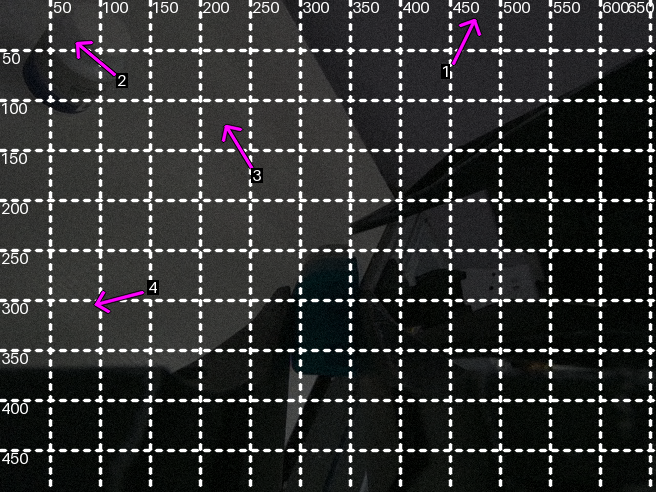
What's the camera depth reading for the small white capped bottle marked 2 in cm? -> 27.0
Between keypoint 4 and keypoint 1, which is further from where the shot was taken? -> keypoint 1
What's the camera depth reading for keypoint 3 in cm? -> 46.8
